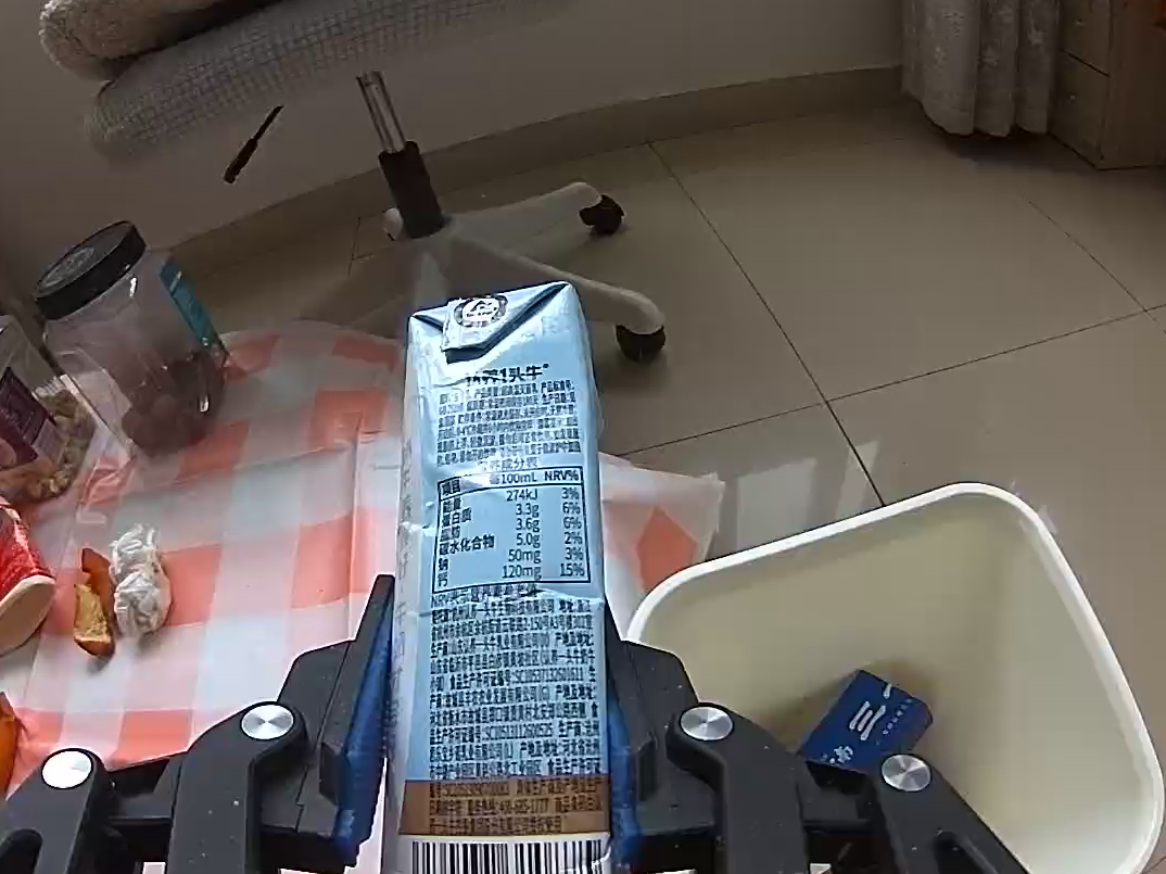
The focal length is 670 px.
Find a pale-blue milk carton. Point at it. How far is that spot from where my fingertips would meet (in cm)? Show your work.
Where the fingertips would meet: at (496, 618), depth ≈ 12.9 cm
Pale-blue milk carton: at (508, 594), depth ≈ 9.5 cm
Ahead = object depth − fingertip depth = 9.5 − 12.9 = -3.4 cm
Right of the fingertips ≈ 0.1 cm
Down from the fingertips ≈ -1.3 cm
Distance = √(ahead² + right² + down²) = √((-3.4)² + 0.1² + (-1.3)²) = 3.6 cm
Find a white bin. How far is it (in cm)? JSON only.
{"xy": [1024, 627], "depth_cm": 25.8}
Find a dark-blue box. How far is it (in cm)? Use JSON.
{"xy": [866, 719], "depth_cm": 35.1}
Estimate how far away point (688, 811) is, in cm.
6.7
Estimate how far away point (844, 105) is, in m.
1.135
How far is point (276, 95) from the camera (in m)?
0.426
